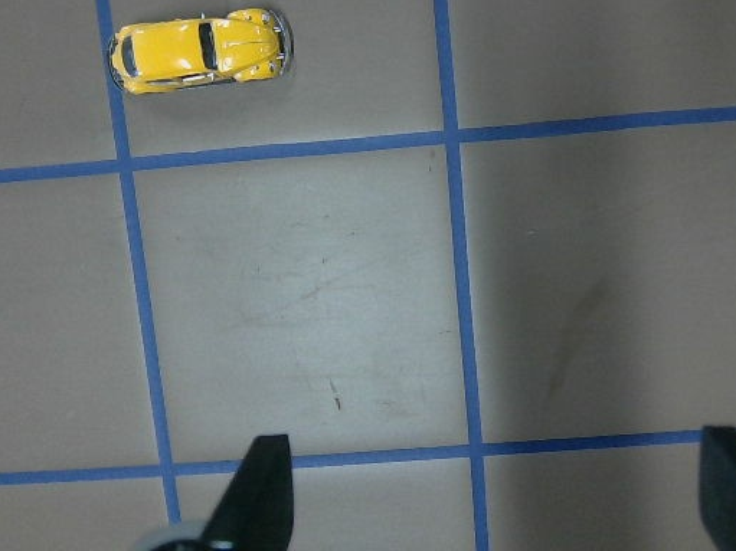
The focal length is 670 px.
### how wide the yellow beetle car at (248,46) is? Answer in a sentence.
The width of the yellow beetle car at (248,46) is 4.2 cm.

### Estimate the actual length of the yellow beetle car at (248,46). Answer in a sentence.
At its longest, the yellow beetle car at (248,46) measures roughly 12.4 cm.

